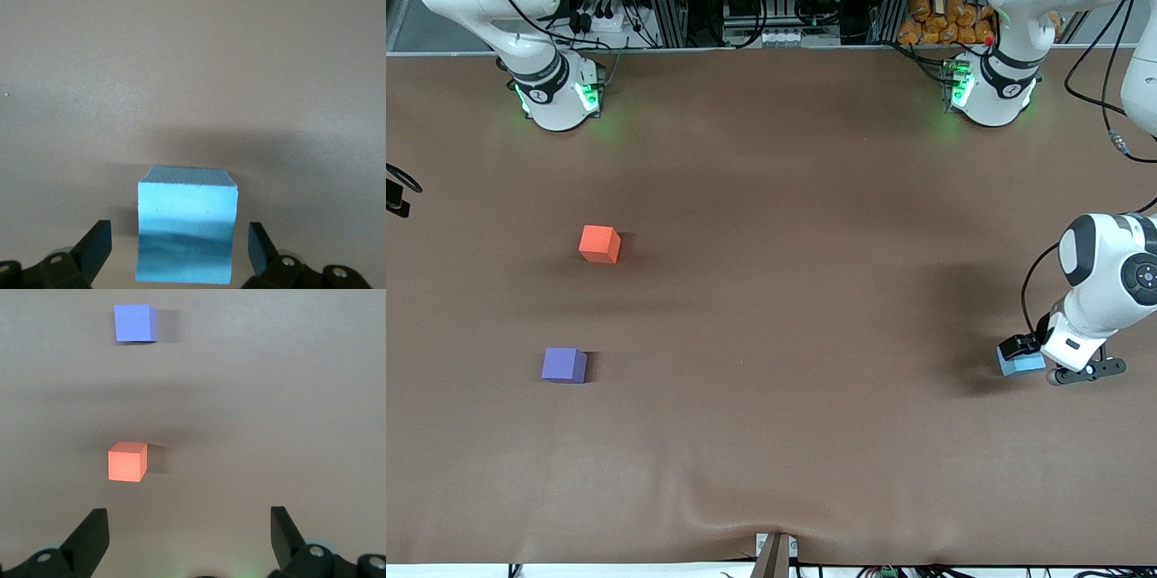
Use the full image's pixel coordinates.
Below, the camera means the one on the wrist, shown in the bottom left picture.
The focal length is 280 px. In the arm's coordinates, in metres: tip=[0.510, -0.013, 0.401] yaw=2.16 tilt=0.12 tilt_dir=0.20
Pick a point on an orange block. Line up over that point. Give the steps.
Orange block: pixel (127, 460)
Spot straight below the gripper: (209, 396)
Gap right in the picture ≈ -0.158 m
Gap up in the picture ≈ -0.116 m
Picture right, in the arm's axes = (cos(yaw), sin(yaw)) = (cos(2.16), sin(2.16)) = (-0.556, 0.831)
Picture up, in the arm's axes = (-sin(yaw), cos(yaw)) = (-0.831, -0.556)
Move = gap right * picture right + gap up * picture up = -0.158 * (-0.556, 0.831) + (-0.116) * (-0.831, -0.556) = (0.184, -0.067) m
Target = tip + move = (0.510, -0.013) + (0.184, -0.067) = (0.694, -0.080) m
Distance to move = sqrt(0.184^2 + (-0.067)^2) = 0.196 m
Lined up to begin with (within 0.02 m)? 0.196 >= 0.02, so no
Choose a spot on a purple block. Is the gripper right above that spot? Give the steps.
Purple block: pixel (134, 322)
Spot straight below the gripper: (209, 396)
Gap right in the picture ≈ -0.124 m
Gap up in the picture ≈ 0.139 m
Picture right, in the arm's axes = (cos(yaw), sin(yaw)) = (cos(2.16), sin(2.16)) = (-0.556, 0.831)
Picture up, in the arm's axes = (-sin(yaw), cos(yaw)) = (-0.831, -0.556)
Move = gap right * picture right + gap up * picture up = -0.124 * (-0.556, 0.831) + 0.139 * (-0.831, -0.556) = (-0.047, -0.180) m
Target = tip + move = (0.510, -0.013) + (-0.047, -0.180) = (0.463, -0.193) m
Distance to move = sqrt((-0.047)^2 + (-0.180)^2) = 0.186 m
Lined up (within 0.02 m)? 0.186 >= 0.02, so no
